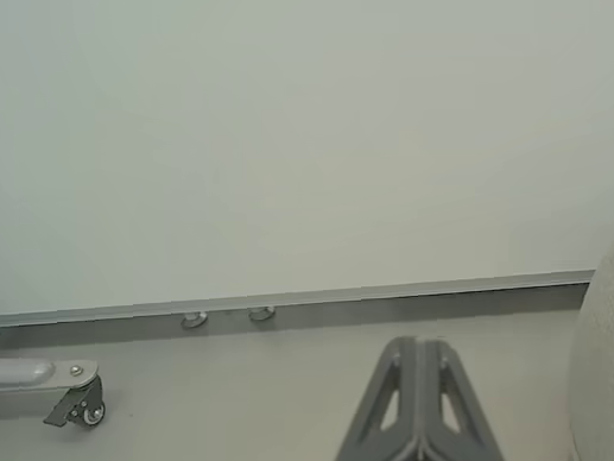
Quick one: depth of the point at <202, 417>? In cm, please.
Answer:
approx. 74.5 cm
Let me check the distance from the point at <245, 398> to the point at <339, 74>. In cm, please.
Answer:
approx. 41.5 cm
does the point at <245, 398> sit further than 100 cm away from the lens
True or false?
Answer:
false
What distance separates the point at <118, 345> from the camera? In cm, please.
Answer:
approx. 91.6 cm
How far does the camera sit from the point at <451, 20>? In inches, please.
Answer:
approx. 23.4 in
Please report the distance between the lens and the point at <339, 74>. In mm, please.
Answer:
approx. 641 mm
